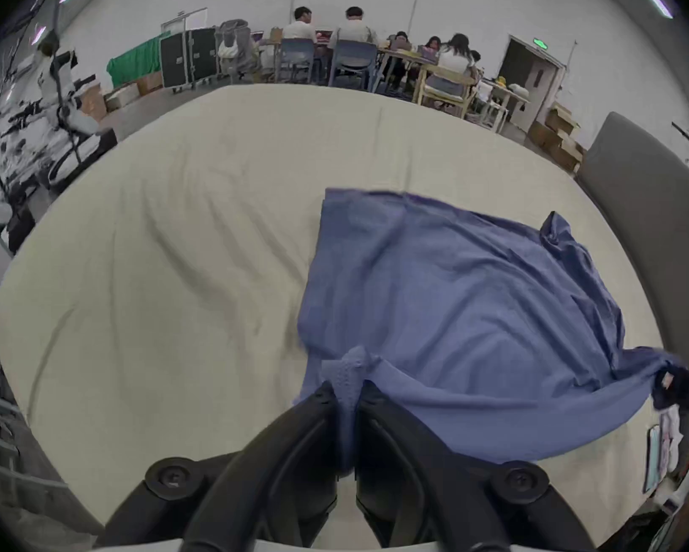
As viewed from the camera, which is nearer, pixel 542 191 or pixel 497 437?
pixel 497 437

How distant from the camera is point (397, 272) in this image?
0.283 metres

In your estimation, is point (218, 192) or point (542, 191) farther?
point (542, 191)

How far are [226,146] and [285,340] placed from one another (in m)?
0.474

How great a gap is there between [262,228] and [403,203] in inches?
8.07

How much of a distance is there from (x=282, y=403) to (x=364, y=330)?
10.7 cm

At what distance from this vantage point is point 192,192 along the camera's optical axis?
35.0 cm

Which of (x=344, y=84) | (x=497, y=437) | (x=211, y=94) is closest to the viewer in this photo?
(x=497, y=437)

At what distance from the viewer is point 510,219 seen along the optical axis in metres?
0.411

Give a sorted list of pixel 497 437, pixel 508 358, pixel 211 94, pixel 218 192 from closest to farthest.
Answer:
1. pixel 497 437
2. pixel 508 358
3. pixel 218 192
4. pixel 211 94

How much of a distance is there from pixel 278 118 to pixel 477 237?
0.605 meters

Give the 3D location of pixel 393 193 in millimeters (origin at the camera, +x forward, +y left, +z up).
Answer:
(354, -76, 128)

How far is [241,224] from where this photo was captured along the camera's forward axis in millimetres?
313

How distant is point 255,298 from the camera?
0.250m

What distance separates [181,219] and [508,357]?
48.5cm

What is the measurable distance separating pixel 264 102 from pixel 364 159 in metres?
0.572

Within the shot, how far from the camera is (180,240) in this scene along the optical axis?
285 mm

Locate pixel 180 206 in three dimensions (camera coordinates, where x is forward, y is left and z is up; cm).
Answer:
(32.7, 26.9, 11.5)

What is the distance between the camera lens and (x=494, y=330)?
9.82 inches

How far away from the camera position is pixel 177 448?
149 mm

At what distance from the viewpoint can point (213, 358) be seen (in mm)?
207

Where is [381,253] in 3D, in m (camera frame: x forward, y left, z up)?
(0.292, -0.046, 0.028)

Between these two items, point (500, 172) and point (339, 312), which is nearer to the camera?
point (339, 312)
